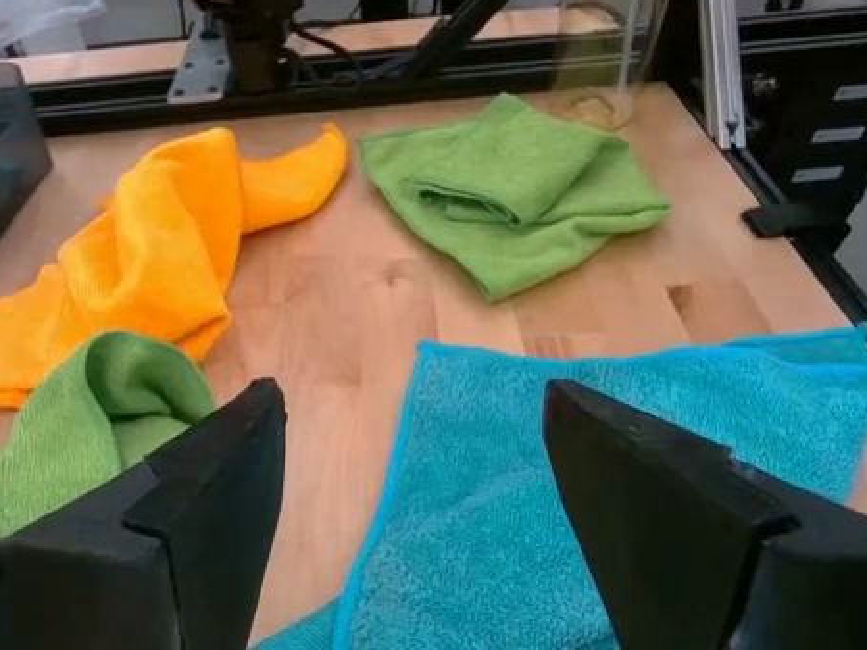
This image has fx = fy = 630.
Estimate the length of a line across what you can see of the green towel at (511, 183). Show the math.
Actual size ≈ 16.2 cm
Edge pixels: (412, 228), (615, 136)
Size in the image = √((615 − 412)² + (228 − 136)²) = 223 px
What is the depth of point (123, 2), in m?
3.010
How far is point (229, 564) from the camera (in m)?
0.076
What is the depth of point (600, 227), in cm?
39.7
